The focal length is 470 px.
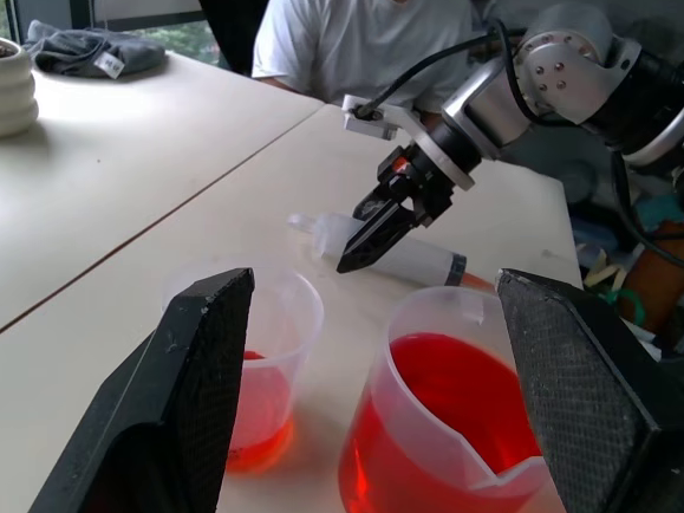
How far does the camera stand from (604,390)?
0.07 meters

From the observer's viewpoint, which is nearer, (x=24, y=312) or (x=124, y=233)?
(x=24, y=312)

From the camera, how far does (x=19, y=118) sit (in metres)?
0.45

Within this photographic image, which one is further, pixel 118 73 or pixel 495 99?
pixel 118 73

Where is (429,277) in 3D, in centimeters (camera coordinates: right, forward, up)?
(7.3, 39.3, -1.7)

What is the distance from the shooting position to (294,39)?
927 millimetres

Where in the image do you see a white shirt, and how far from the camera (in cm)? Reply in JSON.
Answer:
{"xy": [356, 25], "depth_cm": 94.0}

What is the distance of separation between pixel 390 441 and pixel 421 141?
22.7 cm

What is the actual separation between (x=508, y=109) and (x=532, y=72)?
0.03 meters

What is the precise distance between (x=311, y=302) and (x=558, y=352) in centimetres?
17.0

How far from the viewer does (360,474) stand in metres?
0.21

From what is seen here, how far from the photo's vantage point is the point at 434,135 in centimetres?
34.3

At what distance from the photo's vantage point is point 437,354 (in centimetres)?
24.1

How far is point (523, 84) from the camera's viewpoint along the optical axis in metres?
0.31

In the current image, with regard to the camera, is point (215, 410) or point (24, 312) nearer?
point (215, 410)

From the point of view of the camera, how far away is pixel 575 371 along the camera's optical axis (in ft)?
0.24

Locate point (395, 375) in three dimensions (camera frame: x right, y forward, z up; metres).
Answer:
(0.020, 0.179, -0.045)

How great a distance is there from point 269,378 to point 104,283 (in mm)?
180
